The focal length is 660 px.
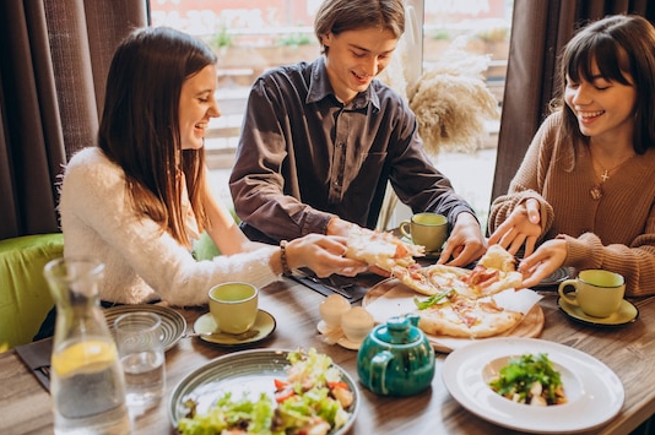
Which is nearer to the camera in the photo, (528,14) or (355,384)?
(355,384)

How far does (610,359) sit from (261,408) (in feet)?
2.40

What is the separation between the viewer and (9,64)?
6.30 ft

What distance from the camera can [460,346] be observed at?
4.44ft

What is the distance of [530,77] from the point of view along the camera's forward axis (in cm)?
278

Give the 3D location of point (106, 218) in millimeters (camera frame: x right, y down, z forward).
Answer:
(-492, 3, 1468)

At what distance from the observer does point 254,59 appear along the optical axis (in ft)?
9.26

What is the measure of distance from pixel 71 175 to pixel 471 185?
234cm

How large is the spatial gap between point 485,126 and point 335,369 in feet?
6.44

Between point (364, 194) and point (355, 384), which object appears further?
point (364, 194)

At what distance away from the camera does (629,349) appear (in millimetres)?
1374

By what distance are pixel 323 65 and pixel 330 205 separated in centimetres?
47

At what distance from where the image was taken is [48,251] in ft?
6.22

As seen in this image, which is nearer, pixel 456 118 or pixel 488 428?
pixel 488 428

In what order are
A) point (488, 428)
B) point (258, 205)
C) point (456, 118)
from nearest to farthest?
point (488, 428)
point (258, 205)
point (456, 118)

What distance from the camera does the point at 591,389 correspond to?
1.21 meters

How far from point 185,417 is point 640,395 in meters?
0.81

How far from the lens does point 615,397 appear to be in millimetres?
1181

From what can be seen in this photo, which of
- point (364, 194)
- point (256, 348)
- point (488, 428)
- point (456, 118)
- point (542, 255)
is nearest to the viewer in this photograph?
point (488, 428)

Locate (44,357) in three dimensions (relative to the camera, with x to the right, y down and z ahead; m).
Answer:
(-0.55, 0.27, 1.29)

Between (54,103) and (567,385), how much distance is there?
5.28ft

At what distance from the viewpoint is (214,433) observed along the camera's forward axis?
1029 millimetres

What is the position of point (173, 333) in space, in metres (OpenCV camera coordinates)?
(-0.32, 0.24, 1.38)
